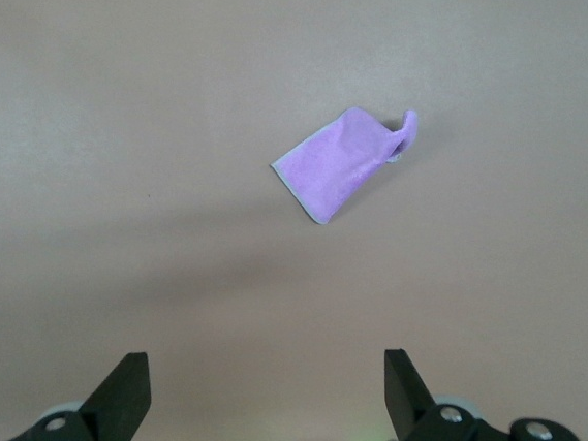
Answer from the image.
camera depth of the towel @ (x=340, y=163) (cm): 59.3
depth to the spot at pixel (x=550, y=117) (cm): 58.2
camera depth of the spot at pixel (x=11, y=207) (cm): 63.0
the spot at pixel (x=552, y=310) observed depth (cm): 64.1
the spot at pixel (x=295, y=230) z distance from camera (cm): 62.9
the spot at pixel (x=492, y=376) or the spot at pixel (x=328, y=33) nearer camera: spot at pixel (x=328, y=33)
